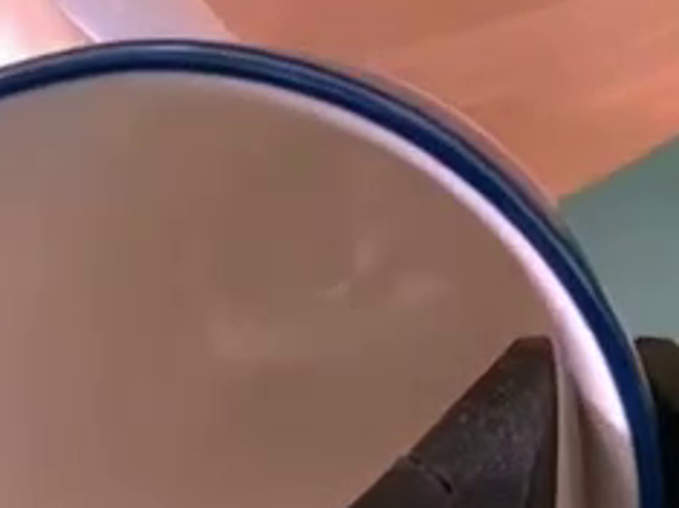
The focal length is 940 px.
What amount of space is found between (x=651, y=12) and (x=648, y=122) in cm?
2.0

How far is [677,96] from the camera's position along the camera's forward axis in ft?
0.538

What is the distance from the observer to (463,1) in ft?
0.549

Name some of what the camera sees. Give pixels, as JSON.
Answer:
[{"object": "blue-rimmed mug", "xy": [157, 411]}]

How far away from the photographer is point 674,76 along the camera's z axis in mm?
163

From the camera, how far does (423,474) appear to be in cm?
7.2

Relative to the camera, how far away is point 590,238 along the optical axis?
0.712 feet

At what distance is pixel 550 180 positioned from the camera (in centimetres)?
17.2

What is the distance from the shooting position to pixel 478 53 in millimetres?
169

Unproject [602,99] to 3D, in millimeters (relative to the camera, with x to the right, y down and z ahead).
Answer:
(49, -29, 167)

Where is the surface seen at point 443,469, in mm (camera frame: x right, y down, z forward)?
(8, 17, 73)

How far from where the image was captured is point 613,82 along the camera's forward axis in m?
0.166
